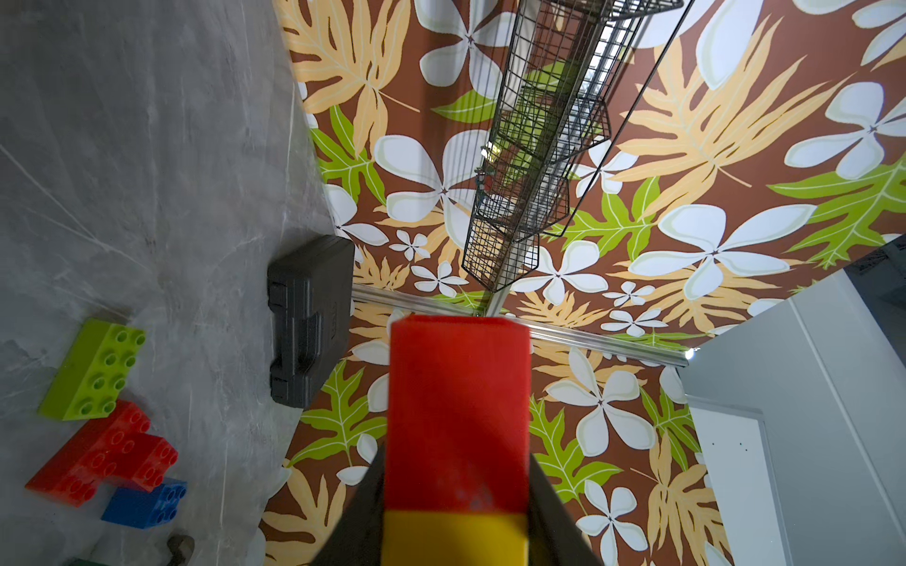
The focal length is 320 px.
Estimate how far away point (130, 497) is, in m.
0.280
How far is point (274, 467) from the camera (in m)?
0.583
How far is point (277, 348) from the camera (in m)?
0.518
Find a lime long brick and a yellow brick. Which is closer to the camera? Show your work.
Lime long brick: pixel (89, 382), depth ≈ 22.5 cm
Yellow brick: pixel (439, 539), depth ≈ 6.7 cm
Compare the depths: 6.7 < 22.5
Answer: yellow brick
